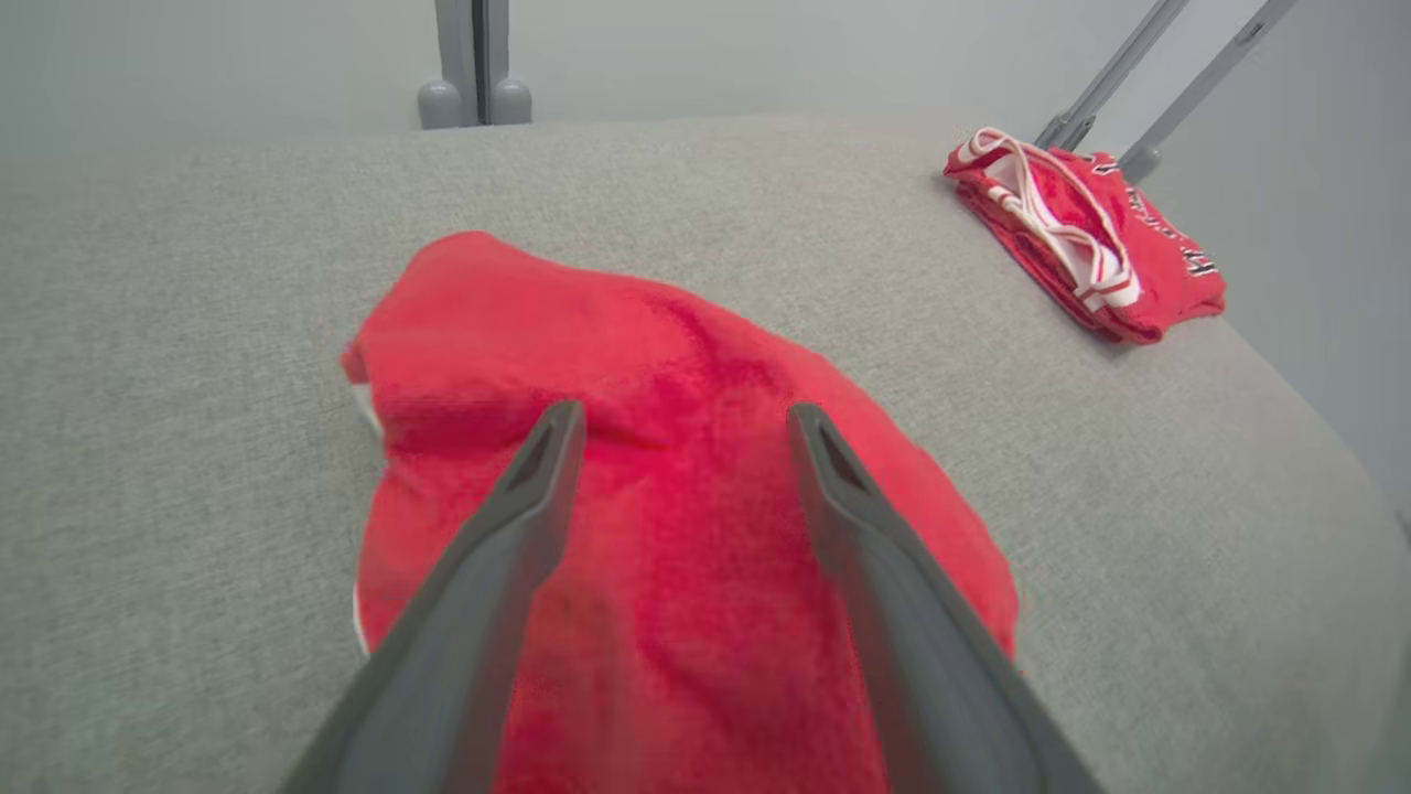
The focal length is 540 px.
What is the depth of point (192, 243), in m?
0.204
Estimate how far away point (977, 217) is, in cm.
35.5
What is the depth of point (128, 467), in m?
0.148
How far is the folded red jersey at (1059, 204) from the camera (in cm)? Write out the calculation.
Real span: about 16.5 cm
Endpoints: (985, 128), (1176, 325)
Span in the image = sqrt((1176 - 985)^2 + (325 - 128)^2) = 274 px
Depth = focal length * real span / span in the image = 540 * 16.5 / 274 = 32.5 cm
